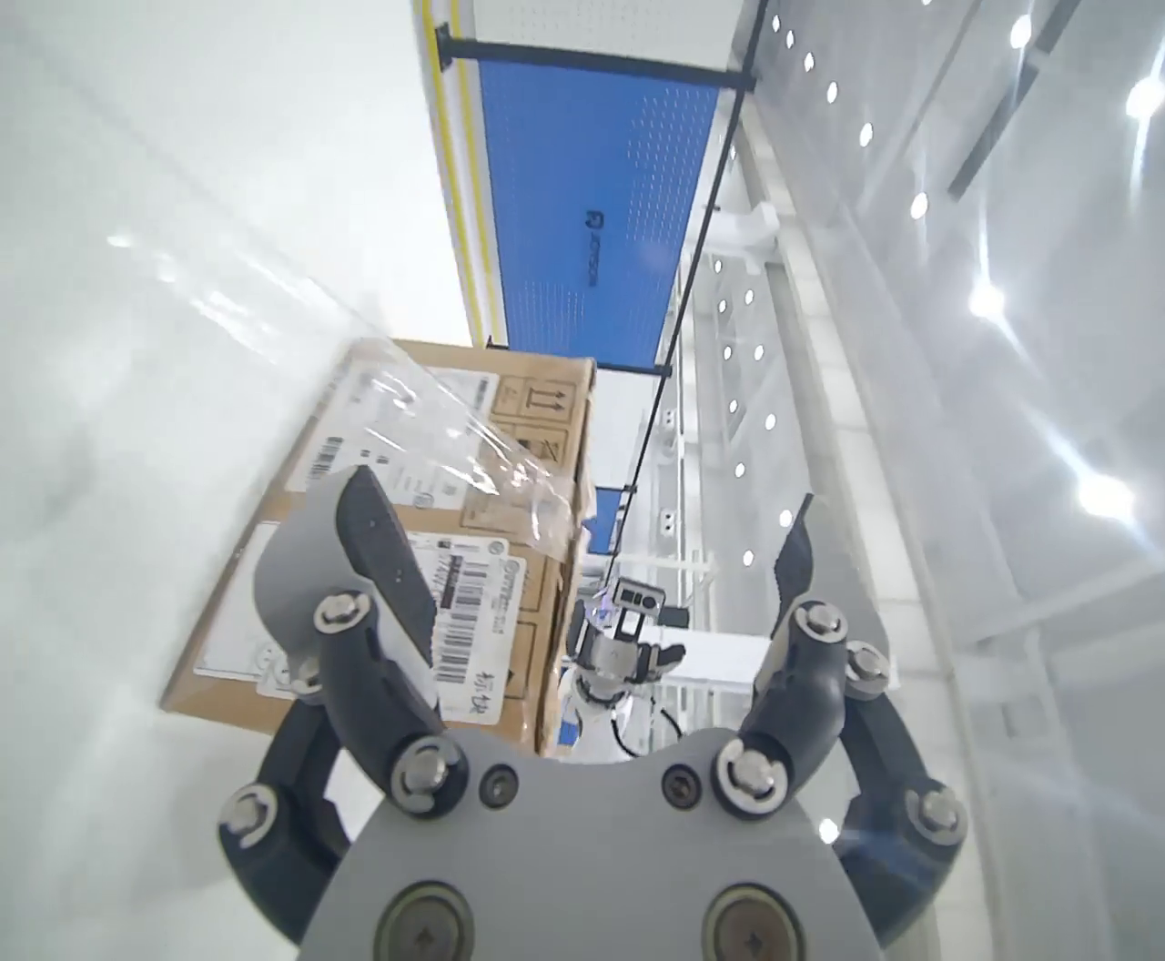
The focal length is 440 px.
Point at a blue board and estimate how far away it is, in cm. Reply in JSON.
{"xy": [592, 158], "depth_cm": 181.2}
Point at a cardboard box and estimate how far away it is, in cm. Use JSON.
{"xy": [228, 679], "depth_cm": 18.1}
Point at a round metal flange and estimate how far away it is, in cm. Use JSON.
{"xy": [750, 922], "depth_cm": 5.0}
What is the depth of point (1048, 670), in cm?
406.7
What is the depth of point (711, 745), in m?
0.066
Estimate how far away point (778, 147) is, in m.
8.981
